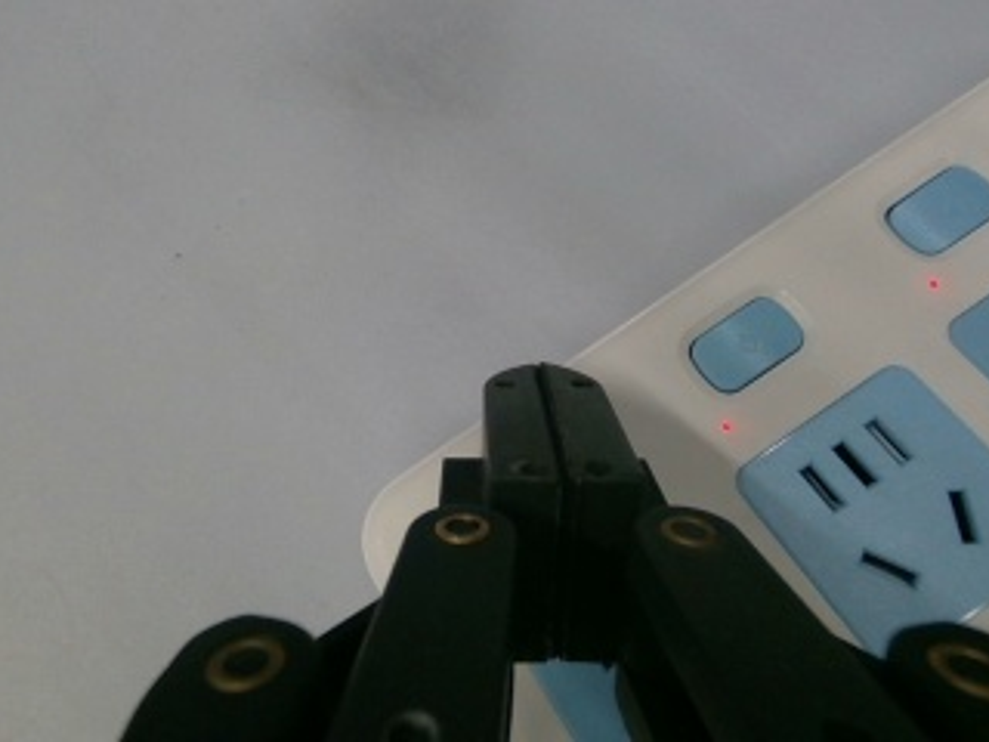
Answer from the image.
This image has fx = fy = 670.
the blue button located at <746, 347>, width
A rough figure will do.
Something like 1 cm.
